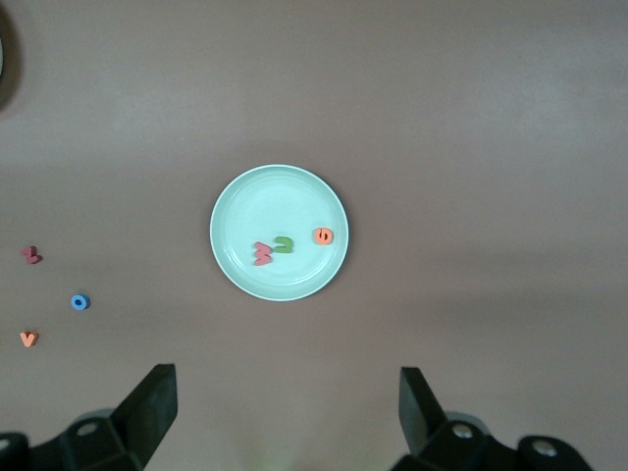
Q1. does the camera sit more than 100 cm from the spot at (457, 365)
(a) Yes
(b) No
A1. (b)

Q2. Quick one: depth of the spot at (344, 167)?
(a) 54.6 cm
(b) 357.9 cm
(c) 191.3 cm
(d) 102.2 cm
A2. (a)

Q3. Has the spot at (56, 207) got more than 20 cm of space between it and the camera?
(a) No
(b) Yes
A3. (b)

